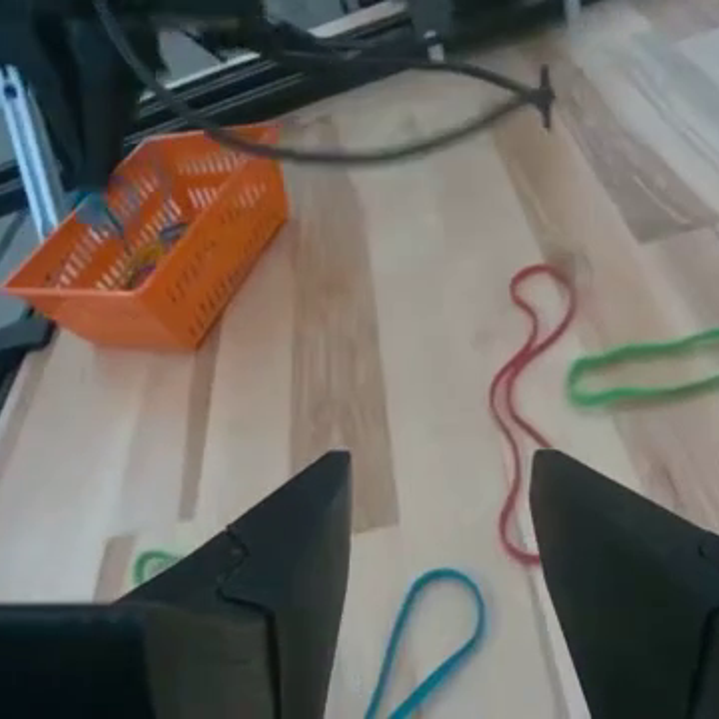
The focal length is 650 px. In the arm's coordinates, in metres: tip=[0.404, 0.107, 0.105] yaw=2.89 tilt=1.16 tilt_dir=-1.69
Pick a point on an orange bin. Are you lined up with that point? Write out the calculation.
Orange bin: at (176, 276)
Spot straight below the gripper: (534, 701)
Gap right in the image ~ -0.143 m
Gap up in the image ~ 0.202 m
Image right, in the arm's axes = (cos(yaw), sin(yaw)) = (cos(2.89), sin(2.89)) = (-0.969, 0.249)
Image up, in the arm's axes = (-sin(yaw), cos(yaw)) = (-0.249, -0.969)
Move = gap right * image right + gap up * image up = -0.143 * (-0.969, 0.249) + 0.202 * (-0.249, -0.969) = (0.088, -0.231) m
Target = tip + move = (0.404, 0.107) + (0.088, -0.231) = (0.492, -0.124) m
Length of the move = sqrt(0.088**2 + (-0.231)**2) = 0.247 m
Lined up (within 0.02 m)? 0.247 >= 0.02, so no
